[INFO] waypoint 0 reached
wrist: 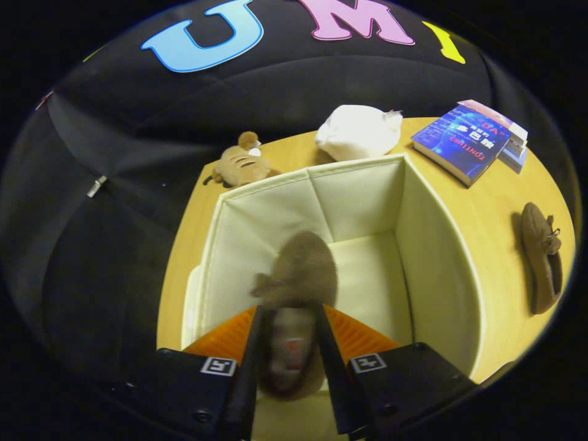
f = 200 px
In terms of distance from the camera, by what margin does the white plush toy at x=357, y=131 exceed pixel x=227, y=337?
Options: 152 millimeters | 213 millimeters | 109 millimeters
213 millimeters

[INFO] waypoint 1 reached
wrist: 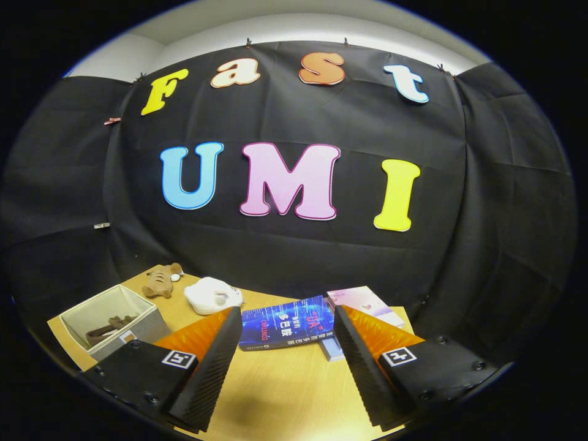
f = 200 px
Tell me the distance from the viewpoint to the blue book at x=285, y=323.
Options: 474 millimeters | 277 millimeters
474 millimeters

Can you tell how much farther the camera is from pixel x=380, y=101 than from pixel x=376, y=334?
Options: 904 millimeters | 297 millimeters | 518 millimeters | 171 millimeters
518 millimeters

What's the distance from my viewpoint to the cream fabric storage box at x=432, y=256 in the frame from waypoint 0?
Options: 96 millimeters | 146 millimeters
146 millimeters

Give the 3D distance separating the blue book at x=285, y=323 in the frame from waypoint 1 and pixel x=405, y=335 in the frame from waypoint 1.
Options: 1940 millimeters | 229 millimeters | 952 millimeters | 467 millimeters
467 millimeters

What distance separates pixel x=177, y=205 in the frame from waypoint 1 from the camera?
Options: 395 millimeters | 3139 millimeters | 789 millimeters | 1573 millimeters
789 millimeters

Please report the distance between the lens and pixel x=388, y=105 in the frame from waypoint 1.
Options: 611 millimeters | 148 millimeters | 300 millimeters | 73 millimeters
611 millimeters

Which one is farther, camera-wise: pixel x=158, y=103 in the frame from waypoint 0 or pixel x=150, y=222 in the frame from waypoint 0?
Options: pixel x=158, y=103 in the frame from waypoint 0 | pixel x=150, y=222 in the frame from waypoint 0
pixel x=150, y=222 in the frame from waypoint 0

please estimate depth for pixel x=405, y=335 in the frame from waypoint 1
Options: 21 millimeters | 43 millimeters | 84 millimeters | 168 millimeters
84 millimeters

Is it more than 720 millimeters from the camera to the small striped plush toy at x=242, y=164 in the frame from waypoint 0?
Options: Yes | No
No

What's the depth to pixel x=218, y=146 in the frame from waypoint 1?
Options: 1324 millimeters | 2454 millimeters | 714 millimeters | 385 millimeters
714 millimeters

